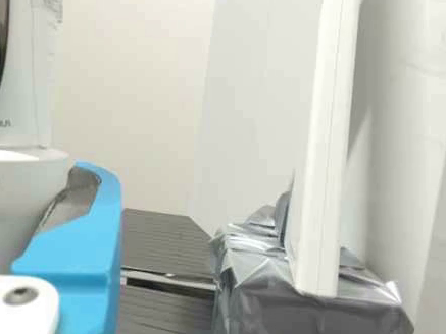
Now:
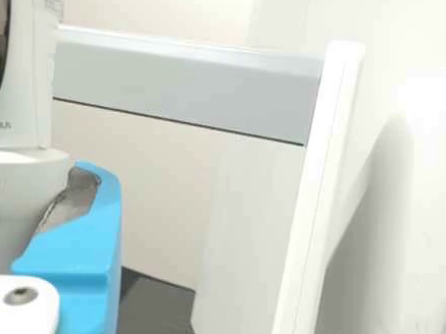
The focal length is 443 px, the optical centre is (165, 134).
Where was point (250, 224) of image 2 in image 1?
[250, 82]
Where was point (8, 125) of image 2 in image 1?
moved
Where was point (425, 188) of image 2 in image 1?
out of view
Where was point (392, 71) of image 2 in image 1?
out of view
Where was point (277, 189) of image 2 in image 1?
[278, 30]
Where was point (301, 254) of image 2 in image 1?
out of view
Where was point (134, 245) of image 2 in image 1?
hidden
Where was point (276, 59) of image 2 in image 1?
out of view
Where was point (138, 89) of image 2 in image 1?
out of view
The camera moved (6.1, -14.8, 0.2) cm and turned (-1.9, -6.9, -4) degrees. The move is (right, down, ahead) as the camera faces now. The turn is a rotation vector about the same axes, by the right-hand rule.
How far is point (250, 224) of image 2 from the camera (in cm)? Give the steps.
Match in image 1: (250, 82)
Lens distortion: small
Corrected for the turn = (250, 82) rotated by (1.9, 6.9, 4) degrees = (311, 73)
Shift in y = 73 − 224 = -151 px
Pixels from centre = 73 − 134 = -61 px
Depth = (focal length × move down − pixels from centre × move ahead) ÷ shift = (443 × (-14.8) − (-61) × 0.2) ÷ (-151) = (-6556.4 − (-12.2)) ÷ (-151) = -6544.2 ÷ (-151) = 43.3 cm
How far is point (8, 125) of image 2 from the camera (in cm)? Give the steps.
Match in image 1: it moved, so can't triangulate
Depth ≈ 11.0 cm
